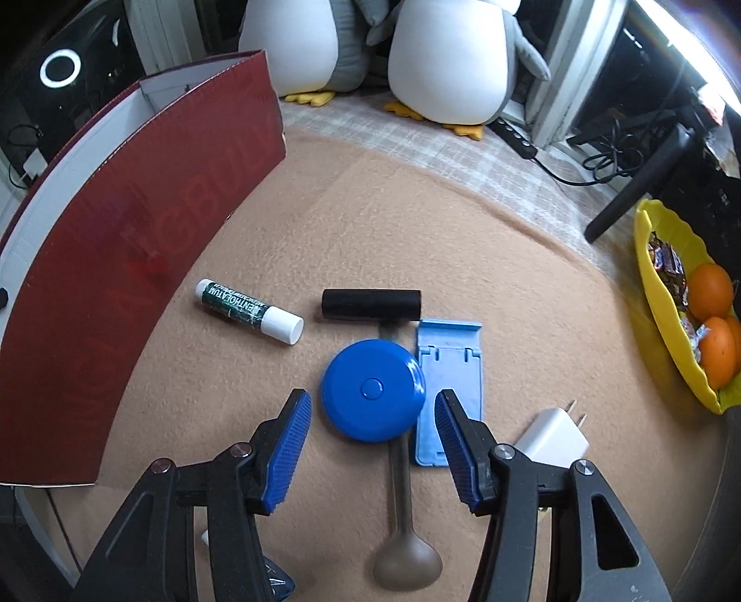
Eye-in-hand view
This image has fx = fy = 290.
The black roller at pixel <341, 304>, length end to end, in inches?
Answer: About 2.0 inches
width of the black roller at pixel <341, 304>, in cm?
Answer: About 1.7 centimeters
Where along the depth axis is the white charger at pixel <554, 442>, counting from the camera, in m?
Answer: About 0.116 meters
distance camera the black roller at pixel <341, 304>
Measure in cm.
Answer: About 14.8 centimeters
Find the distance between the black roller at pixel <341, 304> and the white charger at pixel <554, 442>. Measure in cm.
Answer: About 13.5 centimeters
